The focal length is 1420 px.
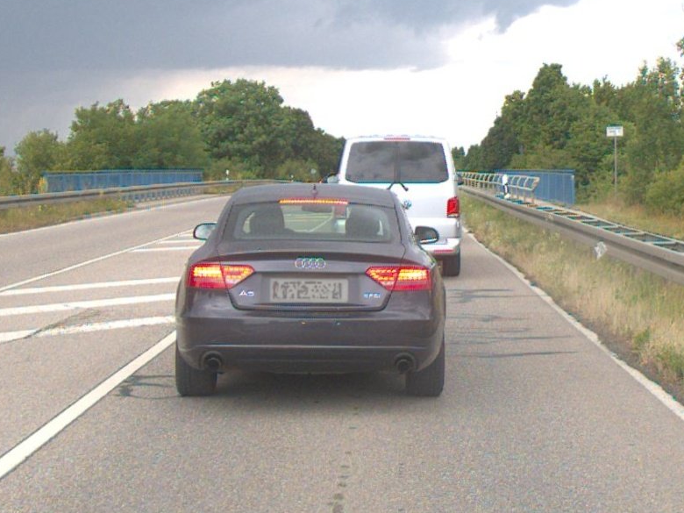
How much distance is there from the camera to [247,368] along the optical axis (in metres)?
8.87

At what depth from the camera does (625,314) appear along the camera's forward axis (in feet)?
45.2

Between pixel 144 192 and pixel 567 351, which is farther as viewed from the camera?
pixel 144 192

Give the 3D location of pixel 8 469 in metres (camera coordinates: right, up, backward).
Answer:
(-1.69, -1.02, -7.38)

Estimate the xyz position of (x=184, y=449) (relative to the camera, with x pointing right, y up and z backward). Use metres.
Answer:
(-0.86, -1.01, -7.93)

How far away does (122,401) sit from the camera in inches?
376

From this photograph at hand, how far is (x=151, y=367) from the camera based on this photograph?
36.6ft

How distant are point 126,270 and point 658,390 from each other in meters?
13.0

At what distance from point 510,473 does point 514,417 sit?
1700 mm

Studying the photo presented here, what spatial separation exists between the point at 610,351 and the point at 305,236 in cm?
387

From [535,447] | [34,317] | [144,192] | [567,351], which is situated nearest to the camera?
[535,447]

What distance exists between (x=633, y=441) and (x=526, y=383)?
2.23 metres

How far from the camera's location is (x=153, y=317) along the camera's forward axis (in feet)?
49.2

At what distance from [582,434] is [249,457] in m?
2.01

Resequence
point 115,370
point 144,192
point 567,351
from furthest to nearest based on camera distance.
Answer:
point 144,192, point 567,351, point 115,370

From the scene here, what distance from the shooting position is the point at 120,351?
12242mm

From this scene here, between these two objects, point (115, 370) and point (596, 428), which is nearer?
point (596, 428)

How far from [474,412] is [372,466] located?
72.3 inches

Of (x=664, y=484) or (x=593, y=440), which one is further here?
(x=593, y=440)

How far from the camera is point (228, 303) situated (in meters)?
8.89

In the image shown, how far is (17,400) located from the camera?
379 inches

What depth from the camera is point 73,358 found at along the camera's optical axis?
11.8 meters

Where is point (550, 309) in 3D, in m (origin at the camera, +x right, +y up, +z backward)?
(2.33, -0.57, -15.81)
